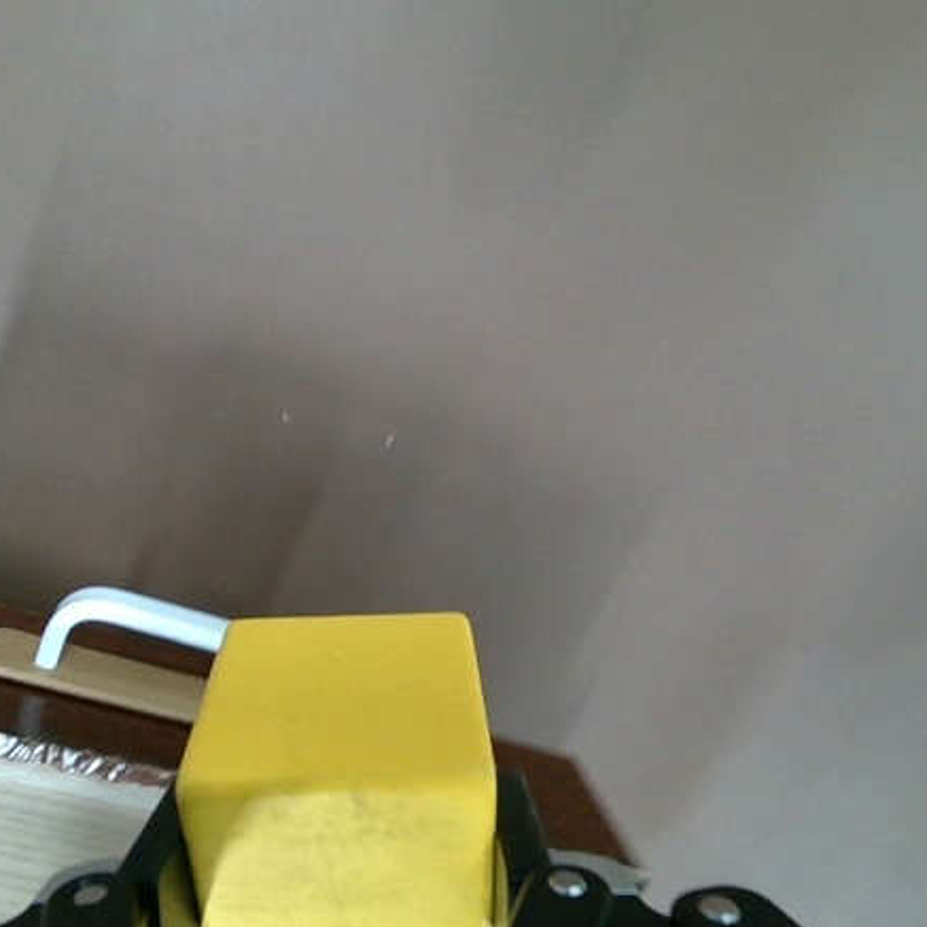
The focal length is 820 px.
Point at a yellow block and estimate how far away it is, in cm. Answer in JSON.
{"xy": [338, 773], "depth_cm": 12.6}
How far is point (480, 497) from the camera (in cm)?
45.3
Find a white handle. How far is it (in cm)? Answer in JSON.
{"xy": [138, 614], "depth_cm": 28.7}
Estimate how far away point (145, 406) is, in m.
0.406
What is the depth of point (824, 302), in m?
0.439
